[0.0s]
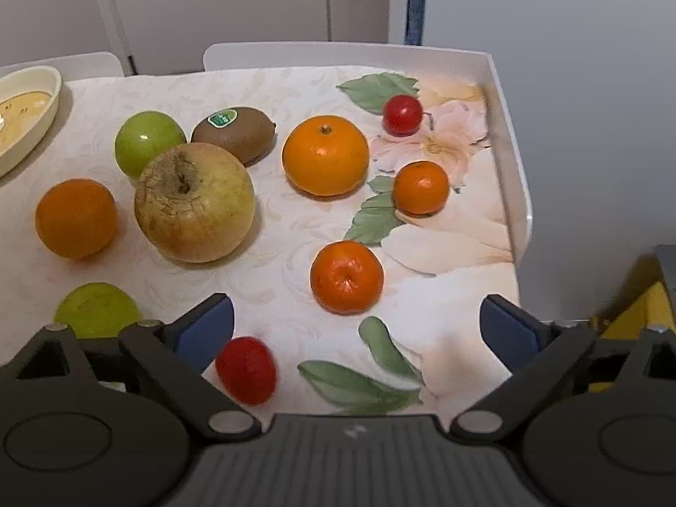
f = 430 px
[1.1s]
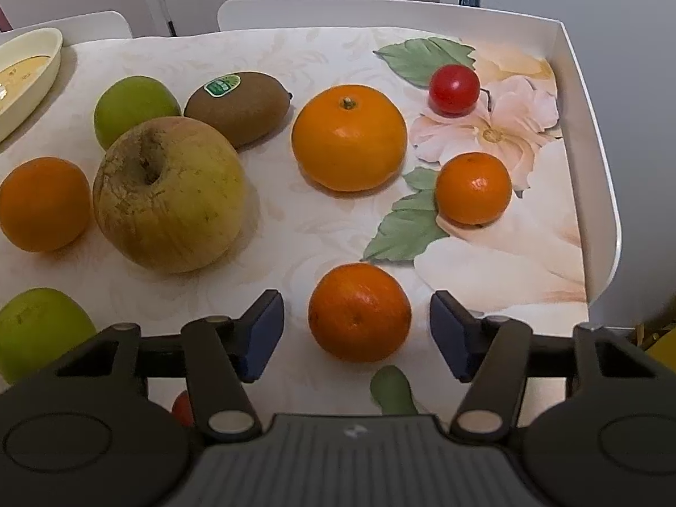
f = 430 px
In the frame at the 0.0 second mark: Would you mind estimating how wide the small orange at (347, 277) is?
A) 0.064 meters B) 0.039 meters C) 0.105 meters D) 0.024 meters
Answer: B) 0.039 meters
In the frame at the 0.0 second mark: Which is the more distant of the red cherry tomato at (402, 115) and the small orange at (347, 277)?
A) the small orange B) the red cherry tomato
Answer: B) the red cherry tomato
